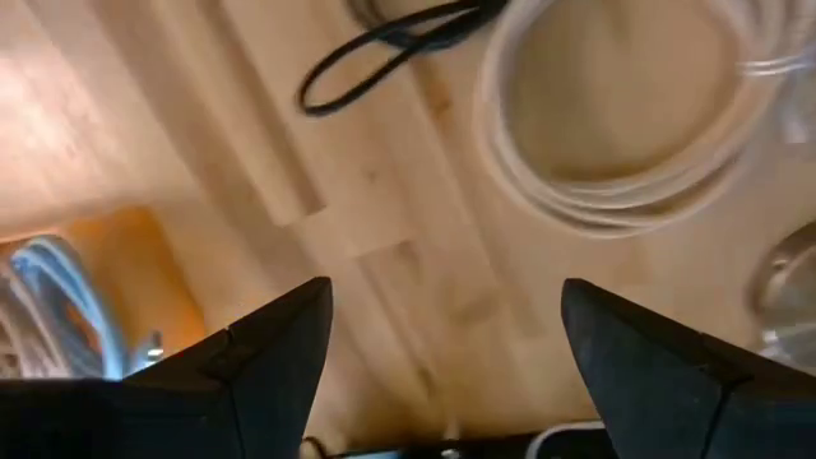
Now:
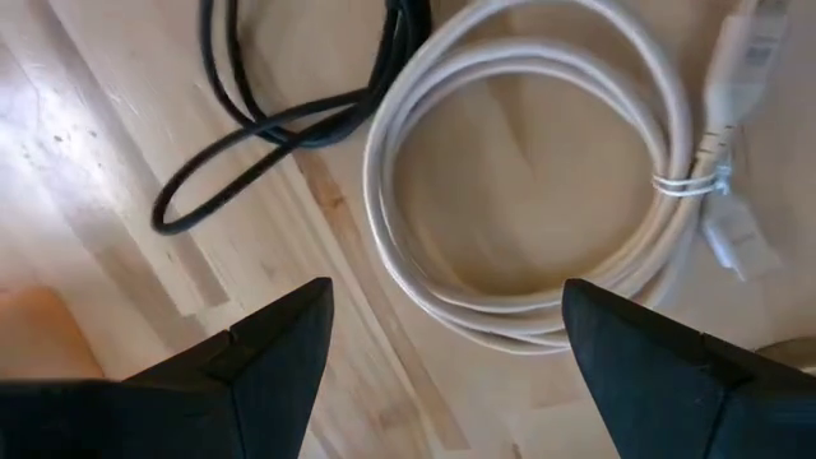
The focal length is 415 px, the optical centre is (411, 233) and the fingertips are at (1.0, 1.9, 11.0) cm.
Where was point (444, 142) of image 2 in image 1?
[551, 44]
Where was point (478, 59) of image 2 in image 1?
out of view
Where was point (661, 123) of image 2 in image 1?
[755, 4]
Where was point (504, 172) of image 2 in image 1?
[601, 68]
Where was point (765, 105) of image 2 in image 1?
out of view
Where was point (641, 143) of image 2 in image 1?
[731, 33]
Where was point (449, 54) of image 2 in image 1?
out of view
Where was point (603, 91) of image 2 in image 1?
out of view
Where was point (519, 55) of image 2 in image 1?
out of view
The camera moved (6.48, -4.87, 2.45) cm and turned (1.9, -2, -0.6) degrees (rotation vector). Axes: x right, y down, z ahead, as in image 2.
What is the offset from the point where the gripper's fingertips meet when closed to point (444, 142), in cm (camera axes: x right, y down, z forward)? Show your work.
Match in image 1: (551, 44)
Lens distortion: small
With the camera's turn undone = (551, 44) rotated by (-1.9, 2, 0.6) degrees = (567, 60)
Shift in x = 567 - 444 = 123 px
Pixels from centre = 567 - 411 = 156 px
Depth = (focal length * move right - pixels from centre * move ahead) / shift = (415 * 6.48 - 156 * 2.45) / 123 = (2689.2 - 382.2) / 123 = 2307 / 123 = 18.8 cm
Right of the camera = (x - centre x) * depth / focal length = (444 - 411) * 18.8 / 415 = 1.5 cm
Down from the camera = (y - centre y) * depth / focal length = (142 - 233) * 18.8 / 415 = -4.1 cm
Offset = (right, down, depth) - fingertips = (1.5, -4.1, 18.8) - (1.0, 1.9, 11.0) = (0.5, -6.0, 7.8) cm
If I closed now, would that point be between the fingertips? no
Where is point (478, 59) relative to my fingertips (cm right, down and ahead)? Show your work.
Match in image 1: out of view, so can't triangulate
Depth by eye ~ 15.4 cm
Right of the camera = (x - centre x) * depth / focal length = (478 - 411) * 15.4 / 415 = 2.5 cm
Down from the camera = (y - centre y) * depth / focal length = (59 - 233) * 15.4 / 415 = -6.5 cm
Offset = (right, down, depth) - fingertips = (2.5, -6.5, 15.4) - (1.0, 1.9, 11.0) = (1.5, -8.4, 4.4) cm
If I closed now, would that point be between the fingertips? no
